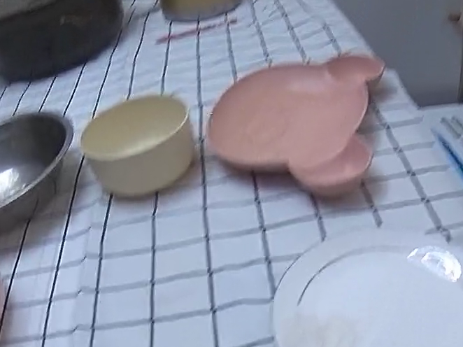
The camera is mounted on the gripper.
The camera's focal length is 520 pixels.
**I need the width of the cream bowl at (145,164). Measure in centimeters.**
about 10.0 centimeters

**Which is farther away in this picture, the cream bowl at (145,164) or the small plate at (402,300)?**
the cream bowl

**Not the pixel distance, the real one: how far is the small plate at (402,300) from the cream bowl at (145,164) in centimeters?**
about 25.2 centimeters

